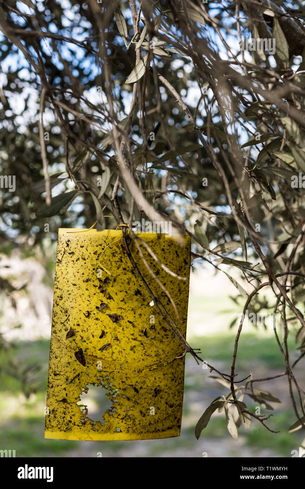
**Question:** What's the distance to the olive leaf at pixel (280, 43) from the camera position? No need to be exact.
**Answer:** 72 cm

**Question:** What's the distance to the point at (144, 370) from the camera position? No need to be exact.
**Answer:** 74 cm

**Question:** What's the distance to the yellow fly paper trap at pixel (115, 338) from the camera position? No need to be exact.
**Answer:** 74 cm

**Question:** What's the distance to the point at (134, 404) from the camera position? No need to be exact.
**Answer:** 74 cm

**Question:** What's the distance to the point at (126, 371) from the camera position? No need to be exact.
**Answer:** 74 cm

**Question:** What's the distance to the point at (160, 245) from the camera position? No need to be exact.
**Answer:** 74 cm

